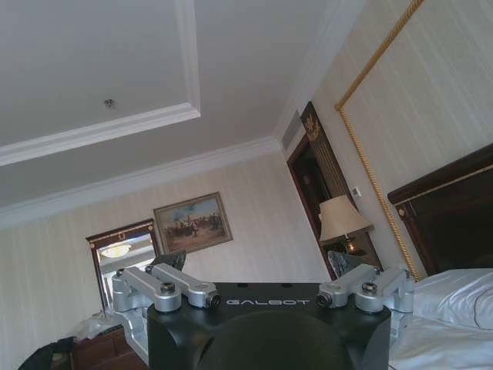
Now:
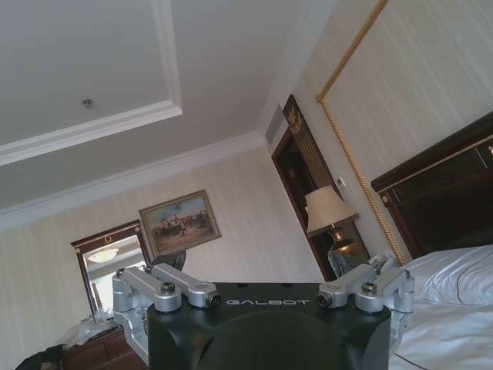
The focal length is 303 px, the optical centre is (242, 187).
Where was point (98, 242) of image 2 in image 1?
[113, 238]
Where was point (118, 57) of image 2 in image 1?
[141, 60]
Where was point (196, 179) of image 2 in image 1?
[210, 181]
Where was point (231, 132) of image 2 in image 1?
[247, 136]
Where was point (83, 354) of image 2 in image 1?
[93, 347]
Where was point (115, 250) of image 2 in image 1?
[128, 247]
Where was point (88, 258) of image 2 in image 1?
[101, 253]
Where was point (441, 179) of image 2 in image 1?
[461, 196]
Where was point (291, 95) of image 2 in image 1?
[310, 102]
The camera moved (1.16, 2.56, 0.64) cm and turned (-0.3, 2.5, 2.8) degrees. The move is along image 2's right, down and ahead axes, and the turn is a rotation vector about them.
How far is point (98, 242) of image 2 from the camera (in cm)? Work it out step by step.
Same point in image 1: (113, 238)
Lens distortion: small
Corrected for the turn = (113, 238) rotated by (0.3, -2.5, -2.8) degrees = (100, 244)
Shift in x = 100 - 98 = 2 px, too small to triangulate
Estimated depth ~ 333.8 cm
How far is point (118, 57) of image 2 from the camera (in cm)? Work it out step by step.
Same point in image 1: (141, 60)
Lens distortion: small
Corrected for the turn = (141, 60) rotated by (0.3, -2.5, -2.8) degrees = (120, 62)
Shift in y = 62 - 57 = 5 px, too small to triangulate
Estimated depth ~ 209.8 cm
